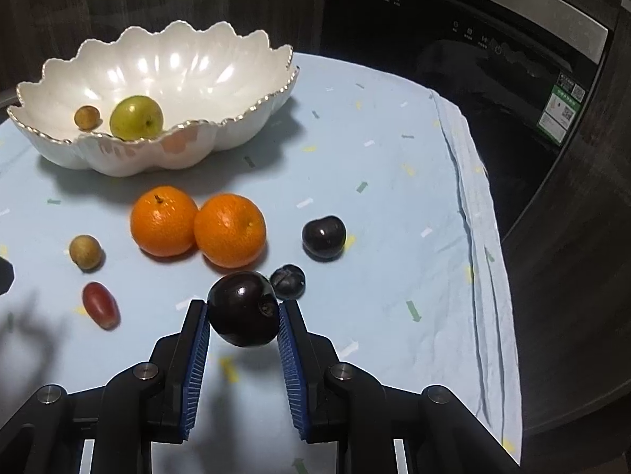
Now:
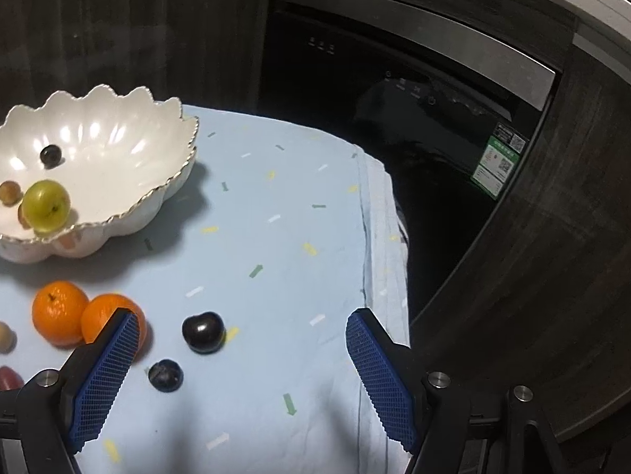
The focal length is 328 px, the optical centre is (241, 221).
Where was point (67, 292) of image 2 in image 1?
[175, 196]
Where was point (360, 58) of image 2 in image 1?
[427, 9]
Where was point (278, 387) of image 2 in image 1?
[400, 293]
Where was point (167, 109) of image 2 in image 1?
[252, 42]
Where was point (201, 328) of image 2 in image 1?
[323, 232]
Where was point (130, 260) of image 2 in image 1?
[231, 176]
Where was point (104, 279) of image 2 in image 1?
[205, 192]
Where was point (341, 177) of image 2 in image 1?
[422, 113]
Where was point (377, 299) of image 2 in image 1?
[474, 220]
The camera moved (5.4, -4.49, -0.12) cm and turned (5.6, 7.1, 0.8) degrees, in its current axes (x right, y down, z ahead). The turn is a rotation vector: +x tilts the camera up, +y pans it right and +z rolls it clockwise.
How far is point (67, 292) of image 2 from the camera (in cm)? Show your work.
Same point in image 1: (175, 196)
Lens distortion: too large to triangulate
Estimated depth ≈ 19.7 cm
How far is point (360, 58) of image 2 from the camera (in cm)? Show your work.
Same point in image 1: (427, 9)
Lens distortion: too large to triangulate
Estimated depth ≈ 44.3 cm
